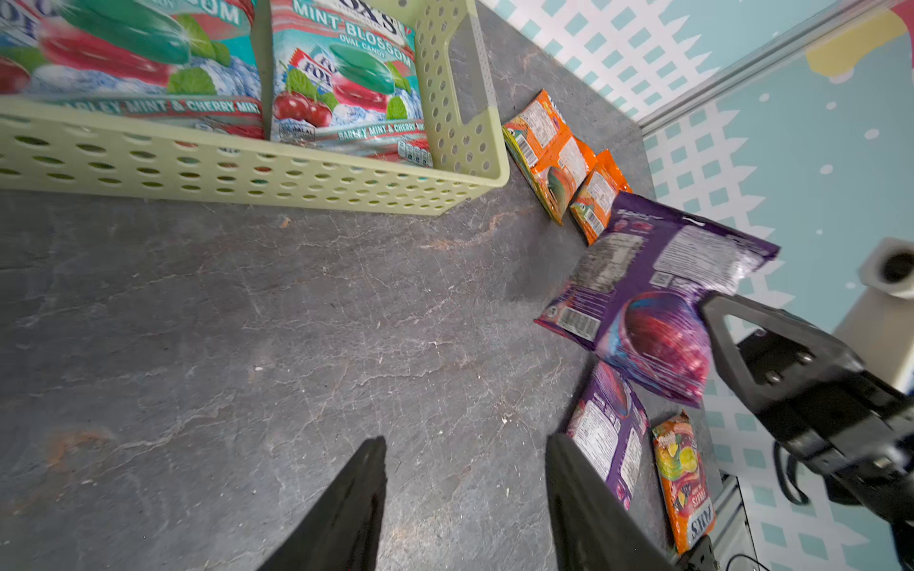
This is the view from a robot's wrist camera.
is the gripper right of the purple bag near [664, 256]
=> No.
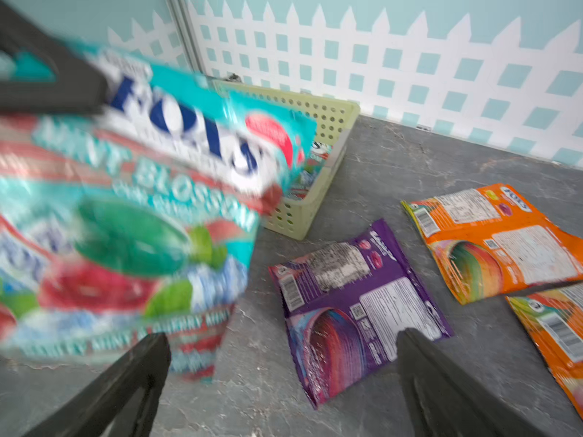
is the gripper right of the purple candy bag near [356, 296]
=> No.
